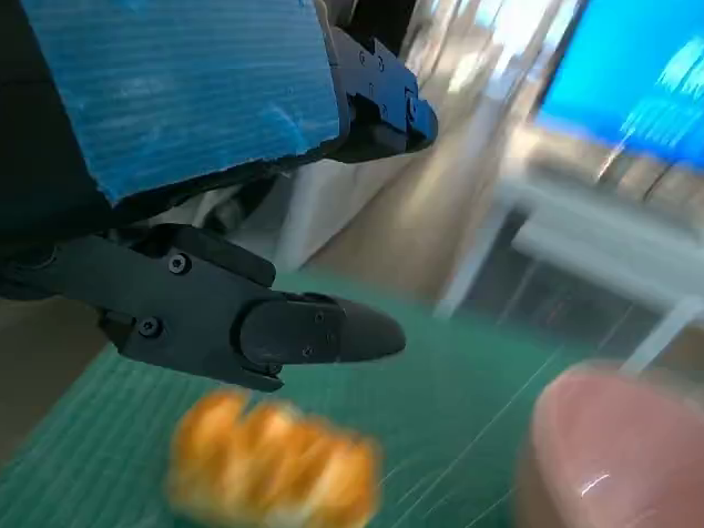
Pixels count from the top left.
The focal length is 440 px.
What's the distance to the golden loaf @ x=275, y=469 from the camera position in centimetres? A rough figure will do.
21 centimetres
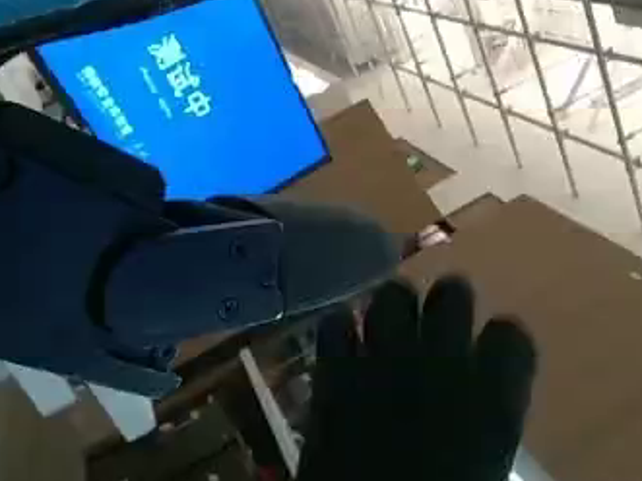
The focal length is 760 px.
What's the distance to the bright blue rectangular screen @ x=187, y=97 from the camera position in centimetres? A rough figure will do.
125 centimetres
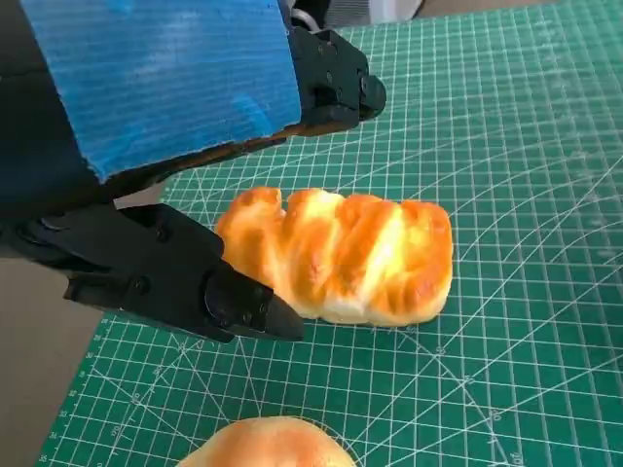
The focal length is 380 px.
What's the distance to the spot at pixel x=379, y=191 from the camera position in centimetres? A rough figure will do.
22 centimetres
